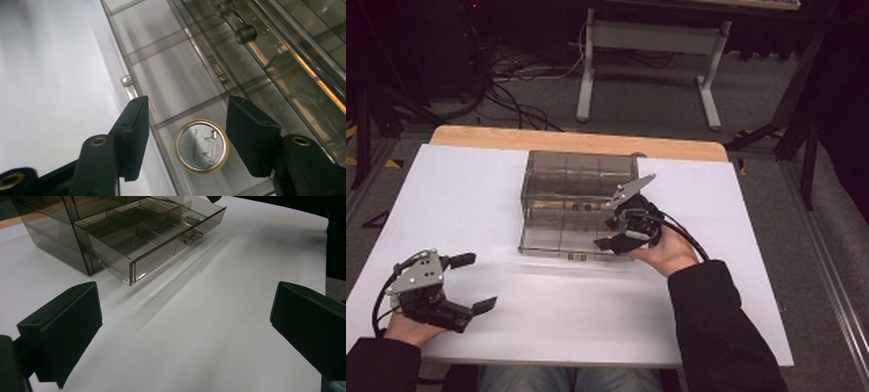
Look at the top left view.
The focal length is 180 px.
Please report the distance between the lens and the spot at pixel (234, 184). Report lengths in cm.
16.4 centimeters
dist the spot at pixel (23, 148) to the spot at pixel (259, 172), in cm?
21.8 centimeters
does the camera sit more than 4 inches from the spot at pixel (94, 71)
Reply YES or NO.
YES
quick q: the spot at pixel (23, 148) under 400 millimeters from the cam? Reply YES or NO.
YES
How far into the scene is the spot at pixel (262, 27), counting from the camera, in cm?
11.0 centimeters
